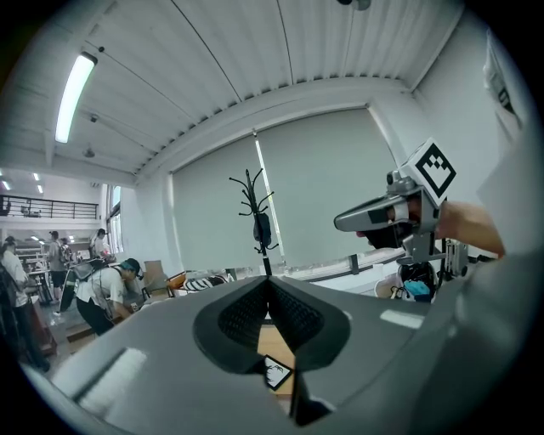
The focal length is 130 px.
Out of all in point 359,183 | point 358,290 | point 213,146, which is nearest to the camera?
point 358,290

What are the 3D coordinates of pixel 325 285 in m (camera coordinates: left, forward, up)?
(-0.654, 1.323, -0.819)

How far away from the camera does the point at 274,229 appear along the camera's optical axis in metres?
1.53

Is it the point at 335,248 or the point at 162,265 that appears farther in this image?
the point at 162,265

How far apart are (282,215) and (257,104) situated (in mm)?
1465

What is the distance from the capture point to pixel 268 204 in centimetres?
155.8

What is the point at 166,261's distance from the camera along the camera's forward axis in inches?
67.80

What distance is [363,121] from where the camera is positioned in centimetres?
128.7

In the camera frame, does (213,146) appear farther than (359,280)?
Yes

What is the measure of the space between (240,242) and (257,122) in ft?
5.26

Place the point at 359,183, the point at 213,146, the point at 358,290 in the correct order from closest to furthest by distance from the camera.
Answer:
the point at 358,290 < the point at 359,183 < the point at 213,146

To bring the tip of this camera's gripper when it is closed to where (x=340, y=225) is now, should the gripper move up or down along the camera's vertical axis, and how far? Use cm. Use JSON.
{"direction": "up", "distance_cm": 3.9}

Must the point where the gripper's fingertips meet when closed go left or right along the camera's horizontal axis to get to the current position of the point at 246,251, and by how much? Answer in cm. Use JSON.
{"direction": "left", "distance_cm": 29.5}

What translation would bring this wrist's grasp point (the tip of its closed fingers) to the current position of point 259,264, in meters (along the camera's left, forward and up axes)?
(0.130, 1.450, -0.562)

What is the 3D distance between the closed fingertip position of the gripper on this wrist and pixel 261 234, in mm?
892

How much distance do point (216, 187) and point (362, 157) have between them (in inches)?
78.17

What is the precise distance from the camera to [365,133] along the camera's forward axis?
128.9 cm

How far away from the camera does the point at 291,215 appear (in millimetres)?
1492

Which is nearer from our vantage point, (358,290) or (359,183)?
(358,290)

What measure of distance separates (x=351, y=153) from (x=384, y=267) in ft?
4.66

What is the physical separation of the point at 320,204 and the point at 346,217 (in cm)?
135.0

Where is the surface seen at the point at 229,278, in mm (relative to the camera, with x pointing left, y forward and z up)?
(510, 1493, -790)

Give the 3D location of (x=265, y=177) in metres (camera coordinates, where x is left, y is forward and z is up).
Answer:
(0.046, 1.570, 0.483)

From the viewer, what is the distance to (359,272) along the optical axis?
1.35 m

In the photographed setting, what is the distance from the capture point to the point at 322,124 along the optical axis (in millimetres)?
1417

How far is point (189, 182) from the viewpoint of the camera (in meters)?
1.85

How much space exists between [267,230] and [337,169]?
114.6 cm
